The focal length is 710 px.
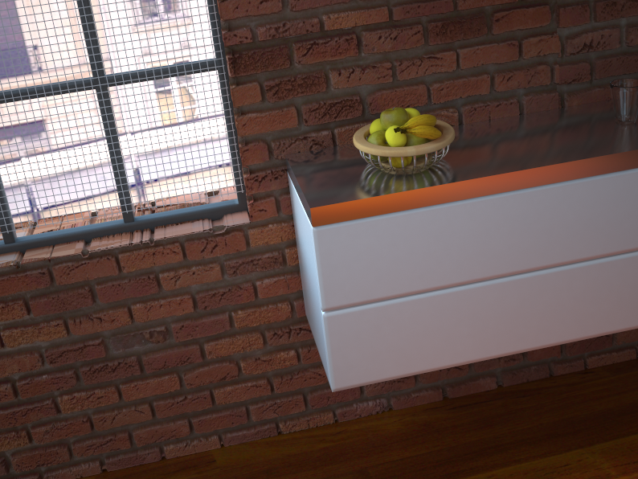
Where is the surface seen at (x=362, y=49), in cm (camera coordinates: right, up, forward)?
(11, 47, 172)

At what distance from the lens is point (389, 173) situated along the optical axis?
1.62 m

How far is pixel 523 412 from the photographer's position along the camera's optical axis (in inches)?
85.6

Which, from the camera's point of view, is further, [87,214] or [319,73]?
[87,214]

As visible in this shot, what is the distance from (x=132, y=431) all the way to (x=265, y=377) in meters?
0.41

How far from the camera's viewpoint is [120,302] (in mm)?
1903

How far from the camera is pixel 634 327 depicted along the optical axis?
182 centimetres

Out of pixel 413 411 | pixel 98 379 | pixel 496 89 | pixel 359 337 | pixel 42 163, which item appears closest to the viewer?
pixel 359 337

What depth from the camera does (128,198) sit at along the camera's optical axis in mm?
1852

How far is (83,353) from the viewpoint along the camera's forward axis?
6.35ft

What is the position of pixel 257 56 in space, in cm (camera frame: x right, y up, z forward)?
(-15, 44, 168)

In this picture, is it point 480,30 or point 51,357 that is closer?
point 480,30

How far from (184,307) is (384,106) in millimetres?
756

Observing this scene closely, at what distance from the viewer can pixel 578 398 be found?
2.20 metres

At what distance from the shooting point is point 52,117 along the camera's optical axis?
16.6 feet

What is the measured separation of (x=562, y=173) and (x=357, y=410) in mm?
992

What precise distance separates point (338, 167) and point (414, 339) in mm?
434

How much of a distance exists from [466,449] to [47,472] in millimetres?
1179

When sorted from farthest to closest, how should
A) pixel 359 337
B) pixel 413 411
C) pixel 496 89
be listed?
1. pixel 413 411
2. pixel 496 89
3. pixel 359 337

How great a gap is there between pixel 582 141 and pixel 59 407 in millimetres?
1542

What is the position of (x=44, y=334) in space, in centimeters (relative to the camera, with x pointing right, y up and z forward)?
(-72, -25, 189)

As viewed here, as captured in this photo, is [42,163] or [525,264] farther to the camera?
[42,163]

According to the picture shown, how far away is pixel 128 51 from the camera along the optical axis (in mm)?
5055
